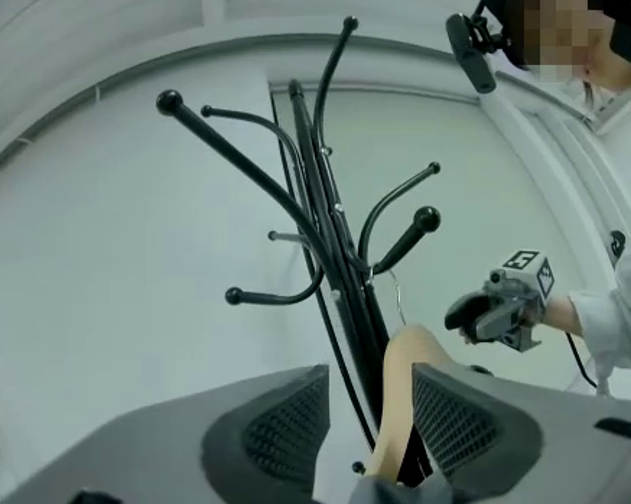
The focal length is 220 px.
Query: Estimate depth: the spot at pixel (x=524, y=153). In metres, please. Format: JSON
Result: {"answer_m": 1.021}
Query: what is distance of the spot at pixel (x=441, y=267) to the camera
In metres, please. Format: JSON
Result: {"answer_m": 0.748}
Query: Distance of the spot at pixel (x=332, y=267) relative to the spot at pixel (x=560, y=350)? In metres, please. Format: JSON
Result: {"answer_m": 1.324}
